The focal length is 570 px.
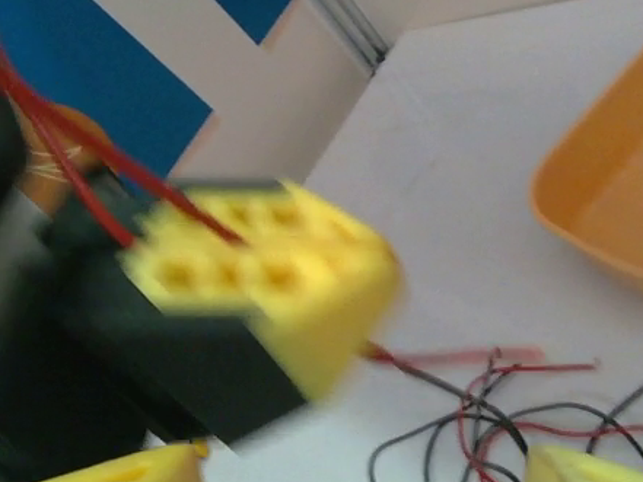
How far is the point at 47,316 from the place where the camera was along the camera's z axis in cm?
13.5

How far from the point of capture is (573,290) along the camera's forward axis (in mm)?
409

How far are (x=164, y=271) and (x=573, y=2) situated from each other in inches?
24.31

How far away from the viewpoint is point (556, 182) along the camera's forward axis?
0.416 m

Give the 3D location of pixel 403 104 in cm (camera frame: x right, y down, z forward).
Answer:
(10.1, -16.9, 71.2)

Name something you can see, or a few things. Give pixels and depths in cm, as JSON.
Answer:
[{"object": "desk", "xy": [476, 213], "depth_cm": 52.3}]

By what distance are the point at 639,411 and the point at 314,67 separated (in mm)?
643

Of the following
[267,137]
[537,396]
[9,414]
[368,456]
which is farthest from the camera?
[267,137]

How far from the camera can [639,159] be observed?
432mm

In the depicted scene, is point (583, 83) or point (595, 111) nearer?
point (595, 111)

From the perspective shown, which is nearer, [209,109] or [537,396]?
[537,396]

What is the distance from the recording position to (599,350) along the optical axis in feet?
1.216

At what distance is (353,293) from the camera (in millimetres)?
135

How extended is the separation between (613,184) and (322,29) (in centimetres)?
52.4

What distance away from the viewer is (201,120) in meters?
0.740

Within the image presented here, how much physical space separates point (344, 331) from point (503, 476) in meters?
0.289

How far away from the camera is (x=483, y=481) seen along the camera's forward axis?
37.2 cm

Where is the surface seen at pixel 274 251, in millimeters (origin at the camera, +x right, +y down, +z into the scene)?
(-11, 3, 141)
